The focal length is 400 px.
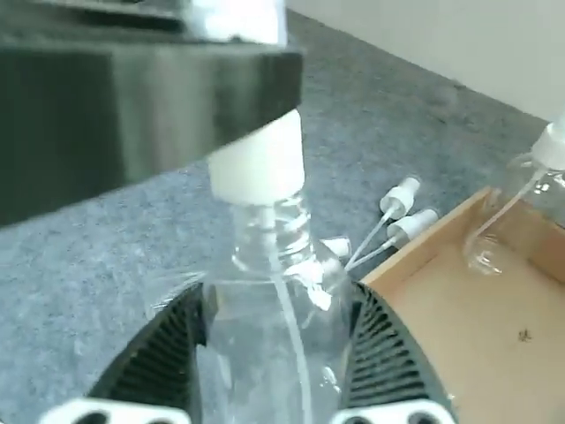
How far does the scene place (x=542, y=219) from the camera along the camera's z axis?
0.794 feet

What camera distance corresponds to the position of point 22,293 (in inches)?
11.08

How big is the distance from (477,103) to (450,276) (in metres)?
0.23

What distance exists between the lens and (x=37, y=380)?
0.24 metres

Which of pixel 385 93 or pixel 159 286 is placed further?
pixel 385 93

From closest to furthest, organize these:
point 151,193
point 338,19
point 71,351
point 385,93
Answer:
point 71,351 → point 151,193 → point 385,93 → point 338,19

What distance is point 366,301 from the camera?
112mm

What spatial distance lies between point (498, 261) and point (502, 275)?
12 millimetres

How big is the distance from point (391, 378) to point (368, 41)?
19.97 inches

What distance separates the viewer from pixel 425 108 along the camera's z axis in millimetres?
427

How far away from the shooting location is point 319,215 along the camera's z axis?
328mm

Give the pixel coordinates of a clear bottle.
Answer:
(265,274)

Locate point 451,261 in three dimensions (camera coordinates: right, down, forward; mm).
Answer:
(118, 37, 295)

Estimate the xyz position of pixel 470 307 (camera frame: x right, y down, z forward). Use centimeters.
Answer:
(12.1, 6.5, 27.1)

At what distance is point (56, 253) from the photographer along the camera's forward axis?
305 millimetres

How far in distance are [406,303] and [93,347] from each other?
20.8 centimetres

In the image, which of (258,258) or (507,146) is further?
(507,146)

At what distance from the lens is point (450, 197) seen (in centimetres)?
34.1
